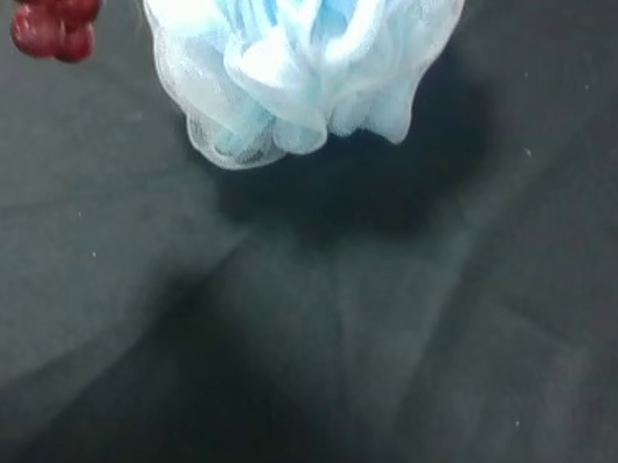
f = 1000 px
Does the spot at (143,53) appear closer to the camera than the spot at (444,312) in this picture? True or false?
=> false
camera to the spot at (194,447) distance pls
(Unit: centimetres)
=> 39.3 centimetres
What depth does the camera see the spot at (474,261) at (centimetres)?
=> 44.1 centimetres
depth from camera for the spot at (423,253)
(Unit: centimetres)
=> 44.4 centimetres
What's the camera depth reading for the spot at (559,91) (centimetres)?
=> 49.6 centimetres
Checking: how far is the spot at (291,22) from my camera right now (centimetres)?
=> 41.7 centimetres
